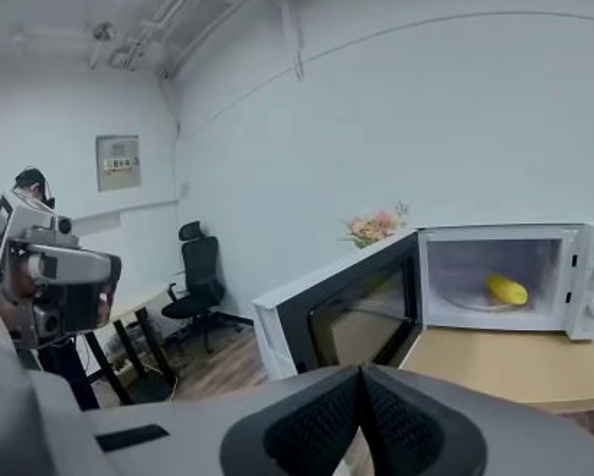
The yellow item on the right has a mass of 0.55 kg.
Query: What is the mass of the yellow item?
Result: 0.55 kg
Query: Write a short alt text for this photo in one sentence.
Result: A robot gripper's view of a white-walled room with an appliance on a table, a black office chair and some pink flowers.
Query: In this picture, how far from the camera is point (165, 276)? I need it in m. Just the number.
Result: 2.23
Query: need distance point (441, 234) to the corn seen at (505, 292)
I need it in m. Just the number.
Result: 0.21
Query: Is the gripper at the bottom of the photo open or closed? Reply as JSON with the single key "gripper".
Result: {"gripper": "closed"}
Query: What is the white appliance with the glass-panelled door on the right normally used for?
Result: It is normally used for heating or cooking food.
